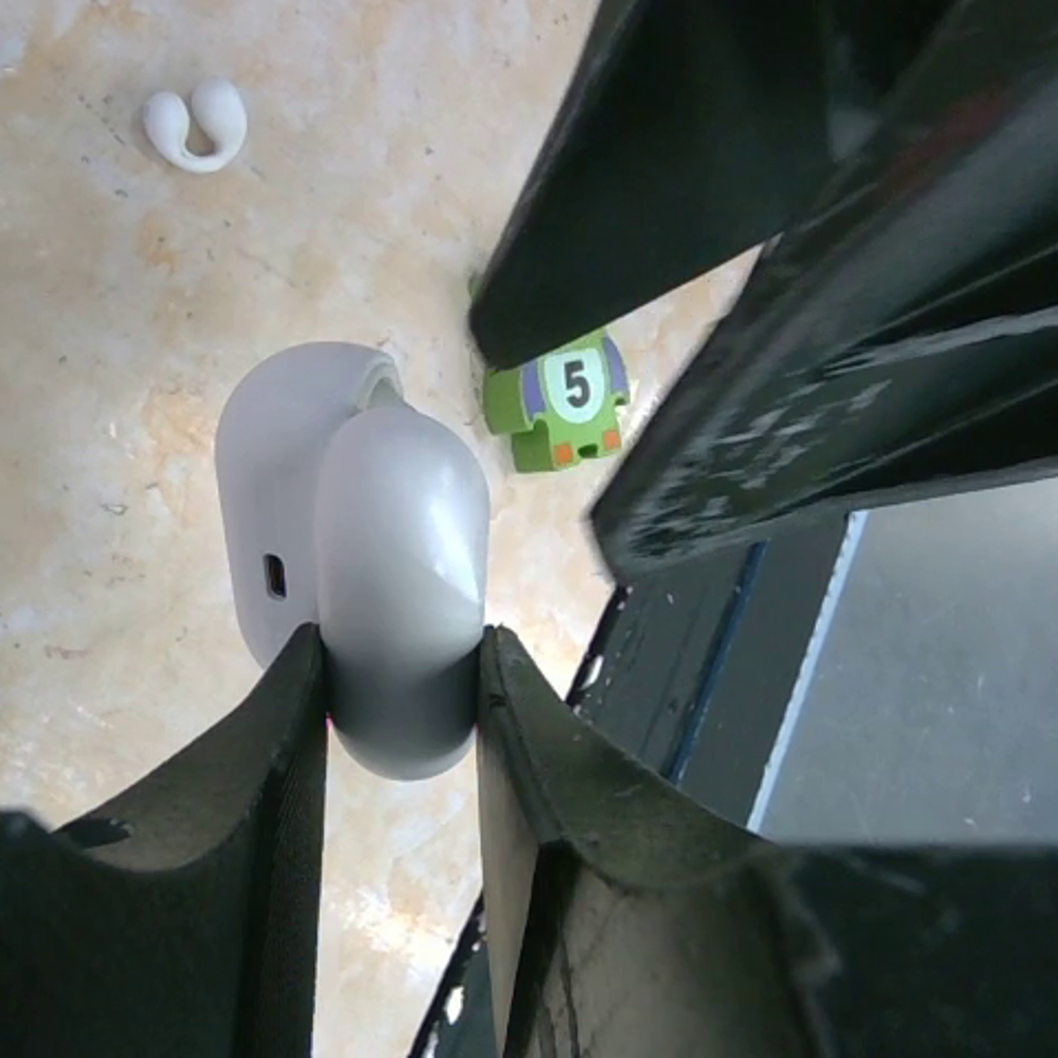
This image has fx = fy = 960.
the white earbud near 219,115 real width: 27 millimeters.
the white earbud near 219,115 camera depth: 258 millimeters.
